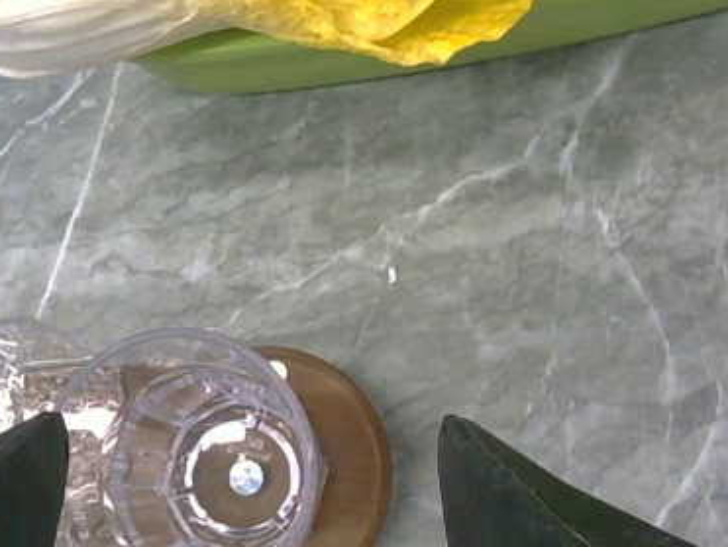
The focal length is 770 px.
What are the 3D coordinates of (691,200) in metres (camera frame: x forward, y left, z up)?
(0.339, -0.135, 0.029)

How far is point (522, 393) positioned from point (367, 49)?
0.156 m

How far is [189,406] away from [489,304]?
0.435 feet

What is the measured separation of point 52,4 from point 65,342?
0.536 feet

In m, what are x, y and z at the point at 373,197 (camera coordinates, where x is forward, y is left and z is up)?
(0.352, -0.004, 0.034)

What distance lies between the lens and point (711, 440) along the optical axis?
12.32 inches

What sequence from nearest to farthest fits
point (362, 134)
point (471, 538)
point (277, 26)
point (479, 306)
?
1. point (471, 538)
2. point (277, 26)
3. point (479, 306)
4. point (362, 134)

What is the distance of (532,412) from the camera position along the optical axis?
0.321 m

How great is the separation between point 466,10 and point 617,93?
0.445 feet

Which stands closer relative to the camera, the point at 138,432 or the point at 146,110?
the point at 138,432

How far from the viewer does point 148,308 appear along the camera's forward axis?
1.135ft

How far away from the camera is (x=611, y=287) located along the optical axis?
33.2 cm

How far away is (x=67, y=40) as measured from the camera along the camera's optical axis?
0.251m

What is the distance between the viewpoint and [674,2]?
325 millimetres

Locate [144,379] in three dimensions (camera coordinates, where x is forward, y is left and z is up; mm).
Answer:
(287, 84, -40)

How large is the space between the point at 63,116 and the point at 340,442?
217 millimetres

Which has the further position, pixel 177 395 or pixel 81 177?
pixel 81 177

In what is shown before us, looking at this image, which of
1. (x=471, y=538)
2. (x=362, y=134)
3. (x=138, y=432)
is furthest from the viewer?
(x=362, y=134)

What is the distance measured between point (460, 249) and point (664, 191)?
8.7 cm

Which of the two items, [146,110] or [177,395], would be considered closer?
[177,395]

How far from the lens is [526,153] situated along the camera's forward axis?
351 millimetres

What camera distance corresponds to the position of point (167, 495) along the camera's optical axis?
287 millimetres

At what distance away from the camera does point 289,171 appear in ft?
1.176
